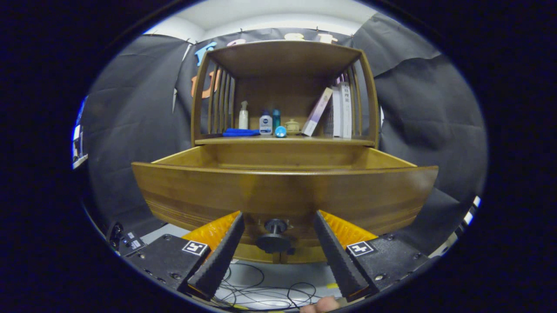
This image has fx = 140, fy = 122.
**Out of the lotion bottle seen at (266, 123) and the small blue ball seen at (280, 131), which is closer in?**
the small blue ball

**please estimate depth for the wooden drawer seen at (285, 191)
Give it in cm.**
13.8 centimetres

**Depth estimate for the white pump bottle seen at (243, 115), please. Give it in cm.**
63.3 centimetres

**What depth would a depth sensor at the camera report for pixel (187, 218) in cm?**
15.9 centimetres

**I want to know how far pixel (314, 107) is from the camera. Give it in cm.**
58.0 centimetres

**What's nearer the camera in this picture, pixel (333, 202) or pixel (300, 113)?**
pixel (333, 202)

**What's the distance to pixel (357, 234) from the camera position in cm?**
8.3 centimetres

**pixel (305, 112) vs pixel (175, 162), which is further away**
pixel (305, 112)

